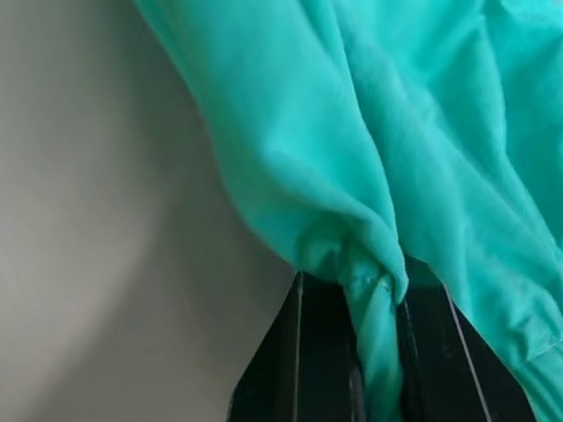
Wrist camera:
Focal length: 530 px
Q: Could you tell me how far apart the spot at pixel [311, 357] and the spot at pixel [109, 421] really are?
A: About 1.6 inches
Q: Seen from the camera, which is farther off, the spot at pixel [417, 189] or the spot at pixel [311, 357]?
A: The spot at pixel [417, 189]
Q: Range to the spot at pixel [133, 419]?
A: About 3.3 inches
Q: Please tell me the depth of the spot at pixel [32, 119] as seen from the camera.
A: About 3.6 inches
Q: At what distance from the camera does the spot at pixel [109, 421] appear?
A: About 3.3 inches
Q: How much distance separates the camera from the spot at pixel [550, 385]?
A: About 4.2 inches
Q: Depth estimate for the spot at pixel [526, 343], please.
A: About 4.3 inches
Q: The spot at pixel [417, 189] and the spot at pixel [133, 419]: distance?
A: About 2.4 inches
